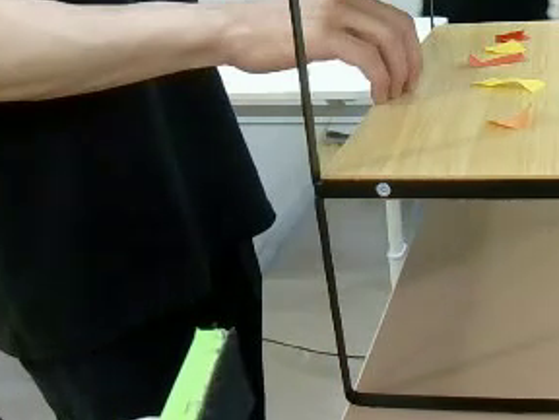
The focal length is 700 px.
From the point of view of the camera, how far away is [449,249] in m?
0.604

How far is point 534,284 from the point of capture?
0.532 m

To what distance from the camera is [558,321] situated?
483 millimetres

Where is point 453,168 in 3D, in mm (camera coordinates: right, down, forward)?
(91, -21, 362)

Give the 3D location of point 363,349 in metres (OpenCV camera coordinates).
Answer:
(0.225, 0.385, 1.906)

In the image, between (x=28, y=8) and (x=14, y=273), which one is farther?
(x=14, y=273)

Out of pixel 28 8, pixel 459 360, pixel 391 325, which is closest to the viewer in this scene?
pixel 28 8

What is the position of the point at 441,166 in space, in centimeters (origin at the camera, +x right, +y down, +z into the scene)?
(8.6, -2.3, 36.8)

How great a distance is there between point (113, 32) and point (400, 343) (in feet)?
0.952

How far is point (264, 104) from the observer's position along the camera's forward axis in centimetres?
119.3

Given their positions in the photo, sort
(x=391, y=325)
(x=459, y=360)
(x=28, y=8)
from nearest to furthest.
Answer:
(x=28, y=8) → (x=459, y=360) → (x=391, y=325)

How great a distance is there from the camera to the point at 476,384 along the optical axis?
0.442 m

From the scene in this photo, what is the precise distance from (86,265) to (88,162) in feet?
0.263

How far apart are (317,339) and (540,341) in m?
1.561

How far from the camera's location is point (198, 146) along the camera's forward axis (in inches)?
24.93

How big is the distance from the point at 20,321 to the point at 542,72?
1.470 feet

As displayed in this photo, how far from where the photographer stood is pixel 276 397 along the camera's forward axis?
1.785m

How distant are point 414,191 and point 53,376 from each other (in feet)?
1.213

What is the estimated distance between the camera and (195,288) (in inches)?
24.04

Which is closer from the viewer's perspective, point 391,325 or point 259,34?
point 259,34

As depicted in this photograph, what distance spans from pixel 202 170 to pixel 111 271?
13.9cm

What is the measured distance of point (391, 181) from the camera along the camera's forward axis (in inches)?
14.48

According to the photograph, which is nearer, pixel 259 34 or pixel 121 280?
pixel 259 34
